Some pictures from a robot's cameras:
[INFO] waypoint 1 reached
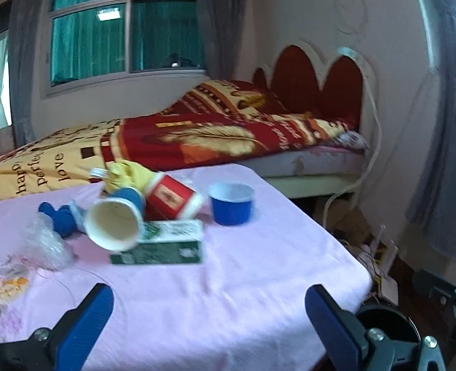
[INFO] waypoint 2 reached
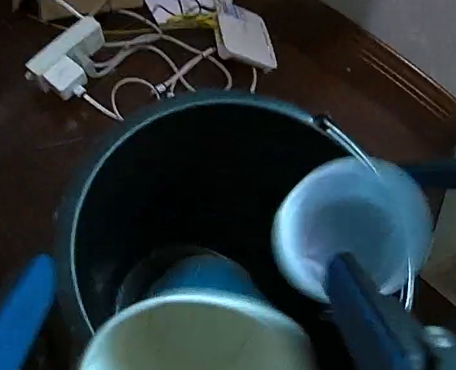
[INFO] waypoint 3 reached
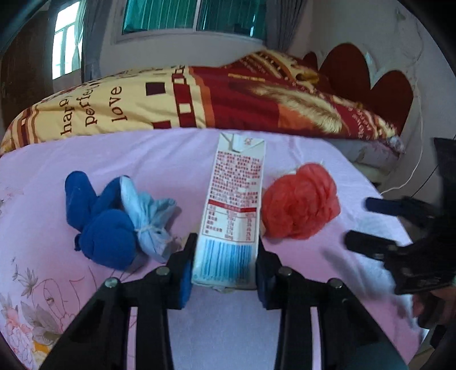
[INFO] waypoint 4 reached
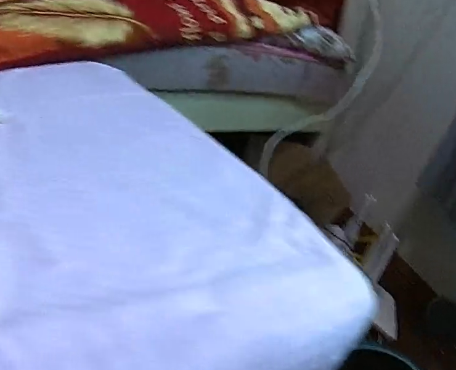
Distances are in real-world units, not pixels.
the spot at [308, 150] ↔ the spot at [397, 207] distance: 30.4 cm
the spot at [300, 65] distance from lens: 89.3 cm
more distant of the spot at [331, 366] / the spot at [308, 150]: the spot at [308, 150]
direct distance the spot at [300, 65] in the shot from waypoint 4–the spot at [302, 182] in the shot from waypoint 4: 36.9 cm
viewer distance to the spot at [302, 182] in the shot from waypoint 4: 112.1 cm
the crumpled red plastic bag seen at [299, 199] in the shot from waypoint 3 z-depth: 14.0 cm
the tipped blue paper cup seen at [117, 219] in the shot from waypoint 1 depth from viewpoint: 25.2 cm
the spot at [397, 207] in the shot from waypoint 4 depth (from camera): 98.1 cm
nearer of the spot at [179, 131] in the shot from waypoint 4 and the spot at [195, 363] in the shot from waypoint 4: the spot at [195, 363] in the shot from waypoint 4
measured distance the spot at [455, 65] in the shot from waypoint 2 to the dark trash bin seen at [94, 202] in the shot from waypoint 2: 71.6 cm
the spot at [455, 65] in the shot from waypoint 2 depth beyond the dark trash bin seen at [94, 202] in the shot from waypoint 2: 40.3 cm
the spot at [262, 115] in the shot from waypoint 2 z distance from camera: 30.2 cm
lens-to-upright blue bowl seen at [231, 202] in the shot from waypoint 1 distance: 35.4 cm
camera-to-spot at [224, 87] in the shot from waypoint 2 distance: 63.2 cm
